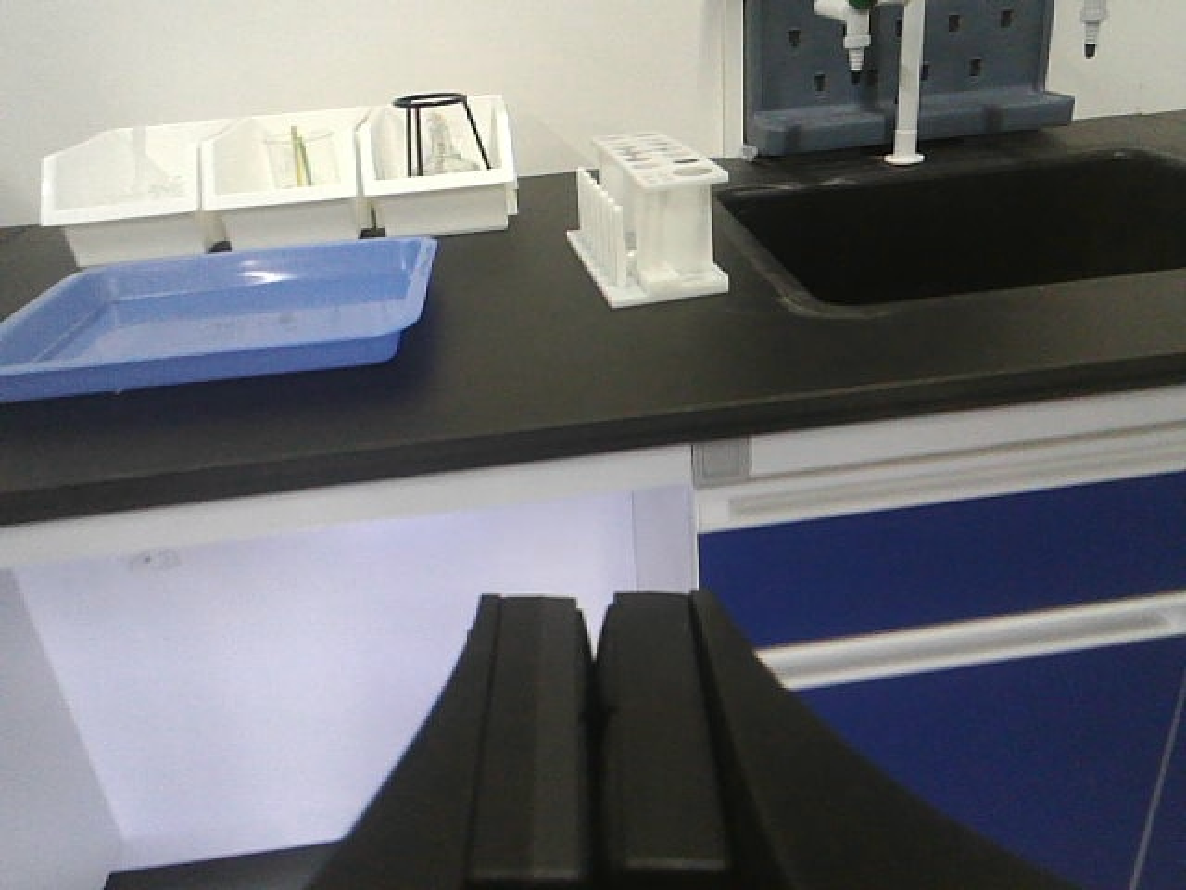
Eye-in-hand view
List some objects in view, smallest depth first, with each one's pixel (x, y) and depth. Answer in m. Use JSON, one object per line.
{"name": "white test tube rack", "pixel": [643, 236], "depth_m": 0.757}
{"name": "blue plastic tray", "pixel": [201, 317], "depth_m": 0.807}
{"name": "white plastic bin", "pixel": [404, 204], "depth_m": 0.964}
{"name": "black wire stand", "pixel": [412, 106], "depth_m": 0.975}
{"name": "white plastic bin", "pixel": [288, 178], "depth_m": 1.021}
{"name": "white lab faucet", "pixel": [916, 36], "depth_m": 1.053}
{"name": "white plastic bin", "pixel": [126, 193], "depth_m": 1.075}
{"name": "black sink", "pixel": [892, 236], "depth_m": 1.091}
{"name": "dark gray drying rack", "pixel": [986, 62], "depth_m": 1.206}

